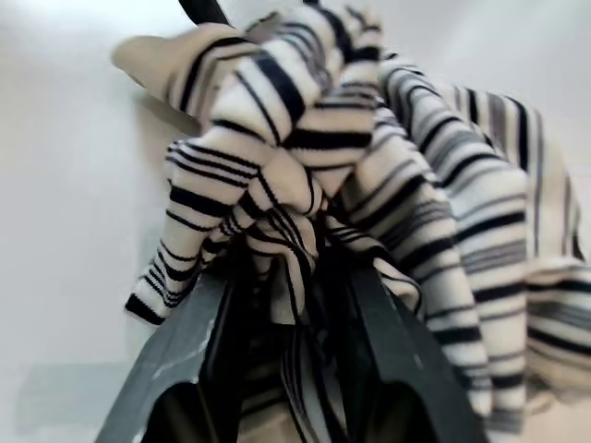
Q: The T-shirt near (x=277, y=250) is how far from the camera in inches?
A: 3.1 in.
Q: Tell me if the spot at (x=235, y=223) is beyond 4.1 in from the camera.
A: No.
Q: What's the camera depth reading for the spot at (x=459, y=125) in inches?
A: 3.5 in.
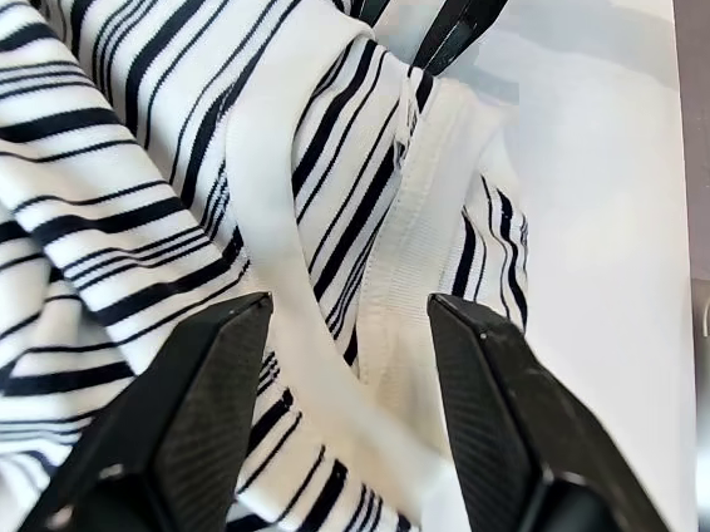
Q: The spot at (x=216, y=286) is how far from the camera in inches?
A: 3.9 in.
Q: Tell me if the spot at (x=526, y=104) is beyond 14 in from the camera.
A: No.
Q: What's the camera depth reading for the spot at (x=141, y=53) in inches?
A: 4.9 in.
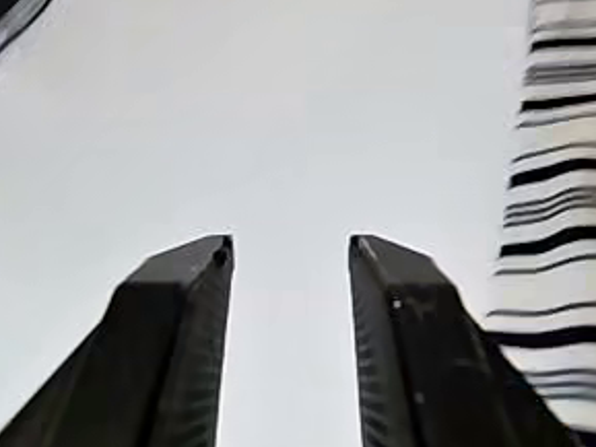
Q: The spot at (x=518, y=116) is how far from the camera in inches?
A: 7.8 in.
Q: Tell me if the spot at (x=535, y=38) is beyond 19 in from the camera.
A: No.
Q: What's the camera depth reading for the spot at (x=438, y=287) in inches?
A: 3.0 in.
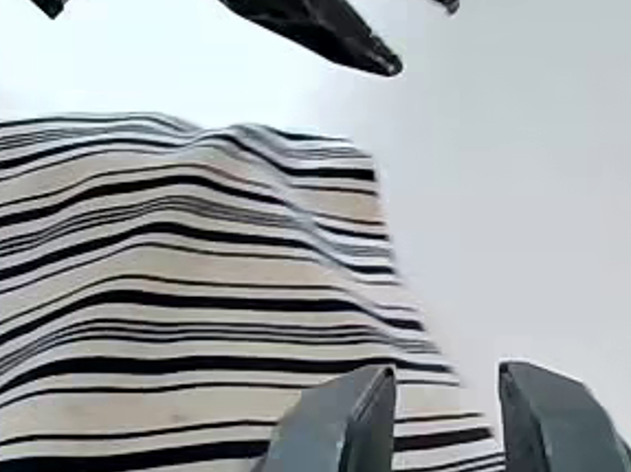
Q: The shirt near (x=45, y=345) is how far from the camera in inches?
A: 7.3 in.
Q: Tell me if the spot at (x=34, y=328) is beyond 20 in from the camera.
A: No.
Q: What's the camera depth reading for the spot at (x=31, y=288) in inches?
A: 7.9 in.
